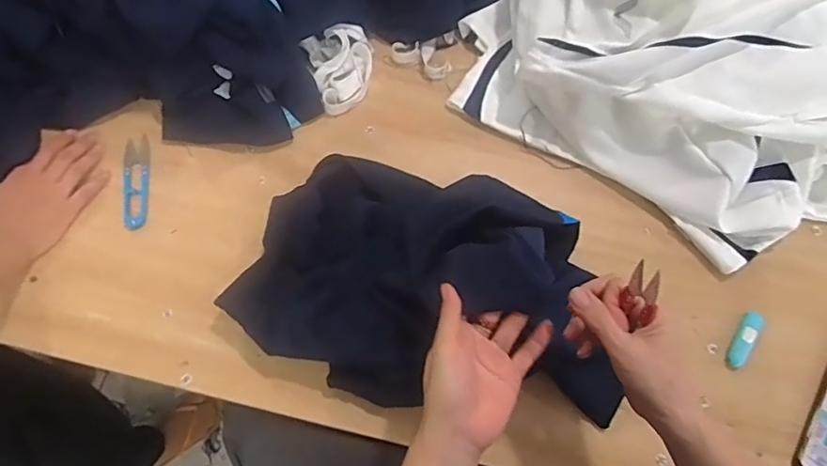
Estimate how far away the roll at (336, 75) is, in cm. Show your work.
Edges: (329, 27), (357, 103)
Physical size ≈ 10.3 cm
Size in the image = √((357 − 329)² + (103 − 27)²) = 81 px
Focal length ≈ 540 px
Distance from the camera = focal length × physical size / size in the image = 540 × 10.3 / 81 = 68.7 cm
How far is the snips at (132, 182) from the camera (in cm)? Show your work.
Edges: (142, 136), (140, 228)
Physical size ≈ 11.0 cm
Size in the image = √((142 − 140)² + (228 − 136)²) = 92 px
Distance from the camera = focal length × physical size / size in the image = 540 × 11.0 / 92 = 64.6 cm
